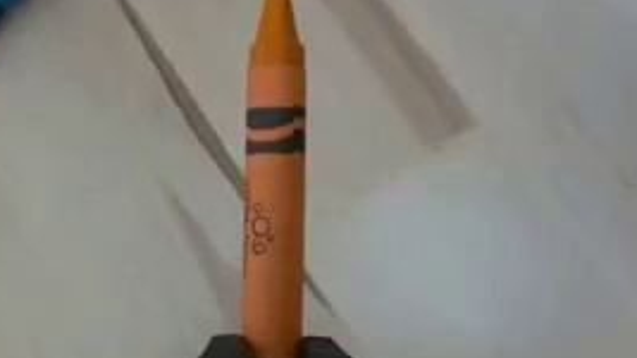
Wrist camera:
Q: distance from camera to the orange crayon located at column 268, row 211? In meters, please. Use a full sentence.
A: The orange crayon located at column 268, row 211 sits 0.098 m from the camera.
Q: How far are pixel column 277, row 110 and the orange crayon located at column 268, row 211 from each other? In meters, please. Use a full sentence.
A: The straight-line distance between pixel column 277, row 110 and the orange crayon located at column 268, row 211 is 0.013 m.
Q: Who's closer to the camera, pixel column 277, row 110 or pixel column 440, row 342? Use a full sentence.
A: Of the two, pixel column 277, row 110 and pixel column 440, row 342, the one nearest the camera is pixel column 277, row 110.
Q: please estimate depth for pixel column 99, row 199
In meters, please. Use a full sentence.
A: Pixel column 99, row 199 lies at roughly 0.154 m from the camera.
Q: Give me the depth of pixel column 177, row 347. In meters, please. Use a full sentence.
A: The distance between the lens and pixel column 177, row 347 is 0.146 m.
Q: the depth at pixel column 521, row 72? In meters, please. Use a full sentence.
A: Pixel column 521, row 72 sits 0.157 m from the camera.
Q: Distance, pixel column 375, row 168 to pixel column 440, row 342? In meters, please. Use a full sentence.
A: distance from pixel column 375, row 168 to pixel column 440, row 342 is roughly 0.035 m
